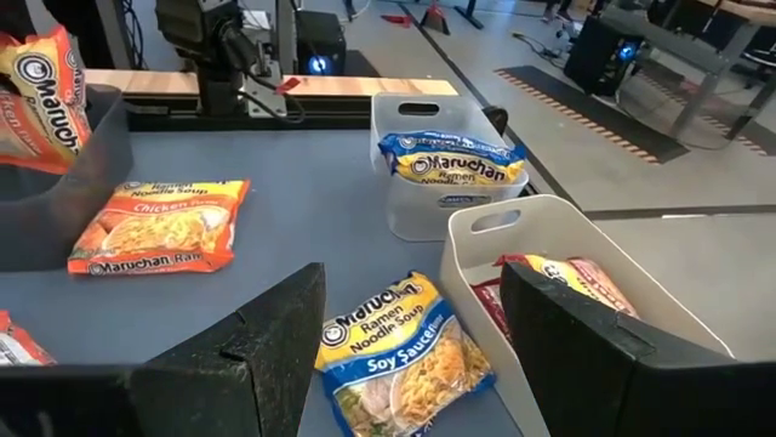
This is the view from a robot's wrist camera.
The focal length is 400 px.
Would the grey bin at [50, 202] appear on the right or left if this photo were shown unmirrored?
Left.

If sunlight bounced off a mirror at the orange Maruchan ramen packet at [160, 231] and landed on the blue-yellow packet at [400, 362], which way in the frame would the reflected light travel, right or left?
Right.

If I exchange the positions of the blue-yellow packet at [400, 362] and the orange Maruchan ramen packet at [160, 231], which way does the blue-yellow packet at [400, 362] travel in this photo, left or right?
Left.

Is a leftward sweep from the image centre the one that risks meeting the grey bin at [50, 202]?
Yes.

